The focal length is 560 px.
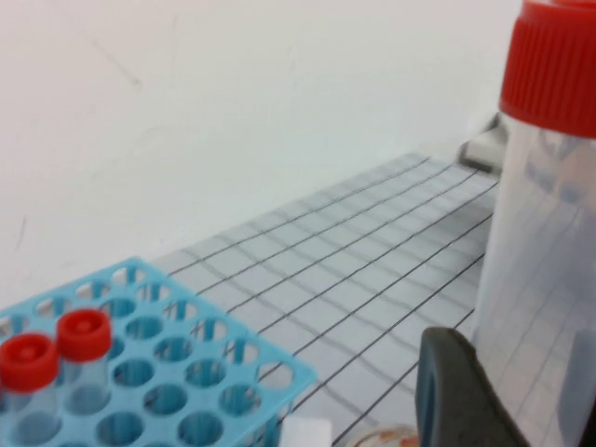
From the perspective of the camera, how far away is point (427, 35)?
2.819 feet

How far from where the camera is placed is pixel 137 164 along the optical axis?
0.51 m

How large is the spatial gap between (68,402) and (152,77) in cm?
27.9

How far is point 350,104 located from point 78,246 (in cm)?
41.5

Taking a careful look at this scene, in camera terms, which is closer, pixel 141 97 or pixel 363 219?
pixel 141 97

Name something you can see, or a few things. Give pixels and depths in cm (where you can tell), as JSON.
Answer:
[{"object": "held test tube", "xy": [546, 233]}, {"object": "blue rack", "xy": [185, 372], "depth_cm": 36.4}]

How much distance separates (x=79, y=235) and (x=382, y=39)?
1.571 feet

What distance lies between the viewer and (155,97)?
1.628 feet

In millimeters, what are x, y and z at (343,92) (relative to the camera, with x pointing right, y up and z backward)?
(56, 177, -735)

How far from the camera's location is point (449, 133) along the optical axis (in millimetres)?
1092

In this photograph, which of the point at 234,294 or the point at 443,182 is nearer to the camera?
the point at 234,294

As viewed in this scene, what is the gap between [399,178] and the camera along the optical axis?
2.903 ft

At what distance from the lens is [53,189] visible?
45.3cm

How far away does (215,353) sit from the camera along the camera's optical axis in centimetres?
38.1

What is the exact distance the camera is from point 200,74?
0.53 metres

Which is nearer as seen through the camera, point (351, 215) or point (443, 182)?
point (351, 215)

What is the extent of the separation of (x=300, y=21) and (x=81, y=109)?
0.890 feet

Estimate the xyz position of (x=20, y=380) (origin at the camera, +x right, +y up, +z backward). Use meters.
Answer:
(-0.135, -0.073, -0.276)
